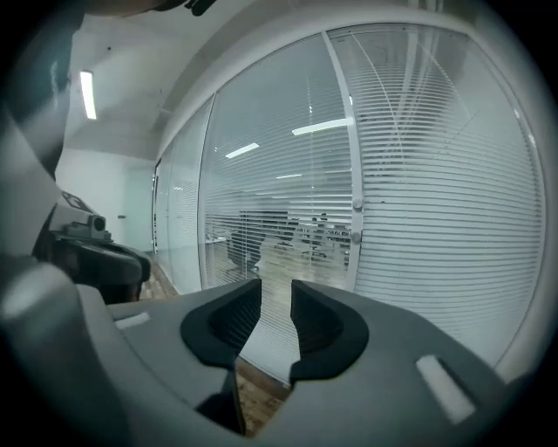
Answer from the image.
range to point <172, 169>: 1.354m
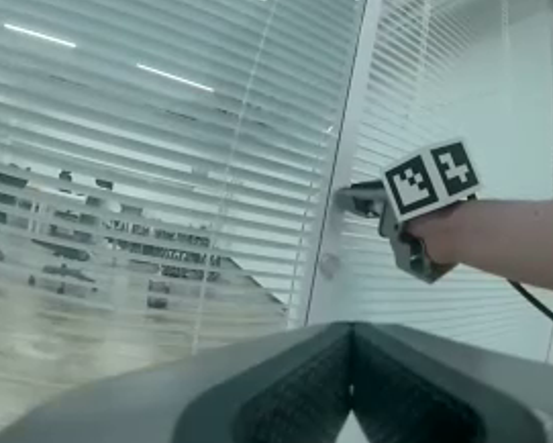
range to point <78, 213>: 0.365m
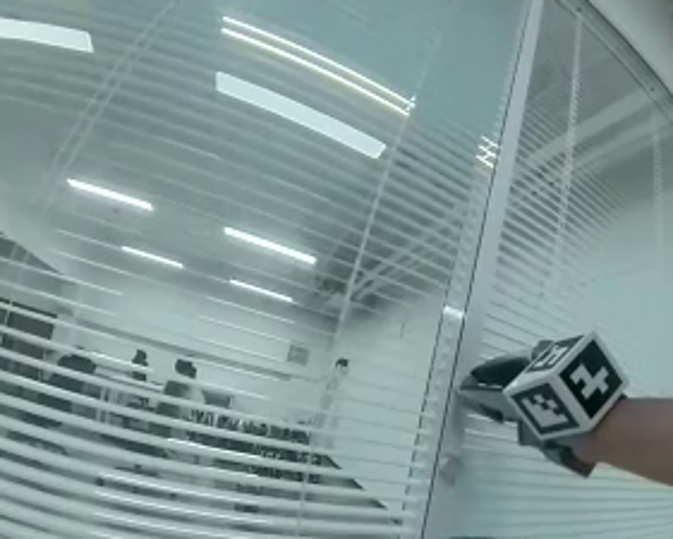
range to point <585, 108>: 0.681m
